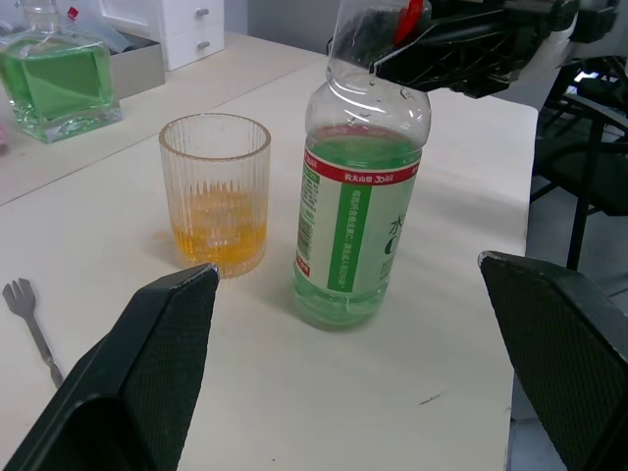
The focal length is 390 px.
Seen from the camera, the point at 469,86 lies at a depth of 20 centimeters.
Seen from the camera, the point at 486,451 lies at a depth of 21 centimeters.
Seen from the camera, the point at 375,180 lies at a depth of 19 centimeters.
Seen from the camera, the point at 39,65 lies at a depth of 36 centimeters.
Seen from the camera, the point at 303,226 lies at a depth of 23 centimeters.
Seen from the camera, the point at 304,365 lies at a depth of 23 centimeters.
